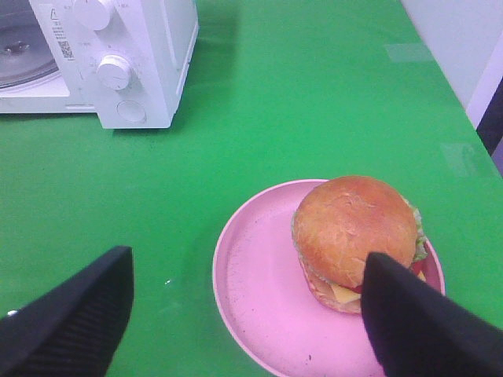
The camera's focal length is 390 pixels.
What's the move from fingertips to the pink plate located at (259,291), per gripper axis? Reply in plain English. Move the gripper 0.5 in right, 6.4 in down and 8.0 in forward.
